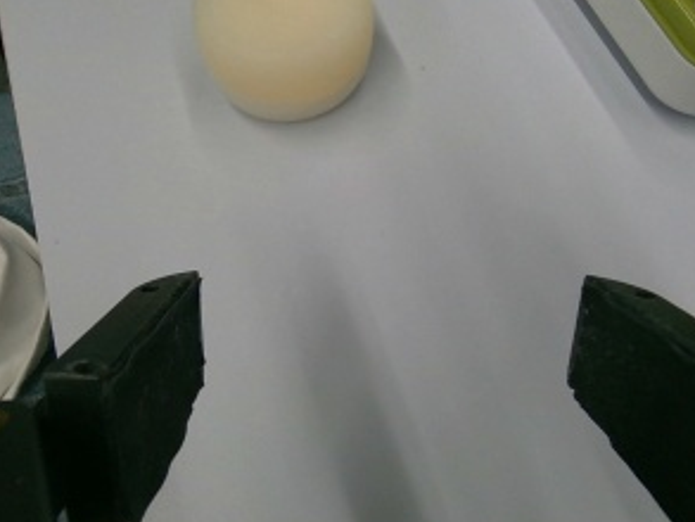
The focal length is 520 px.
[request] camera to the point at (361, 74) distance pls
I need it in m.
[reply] It's about 0.191 metres away.
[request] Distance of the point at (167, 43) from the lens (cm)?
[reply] Depth: 21.5 centimetres.
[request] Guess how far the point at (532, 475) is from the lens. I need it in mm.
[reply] 157 millimetres, roughly.
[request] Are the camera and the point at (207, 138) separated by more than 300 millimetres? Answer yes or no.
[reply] no
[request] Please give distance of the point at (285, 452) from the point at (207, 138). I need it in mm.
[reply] Roughly 119 millimetres in a straight line.
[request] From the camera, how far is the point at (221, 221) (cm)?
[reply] I'd say 18.7 centimetres.
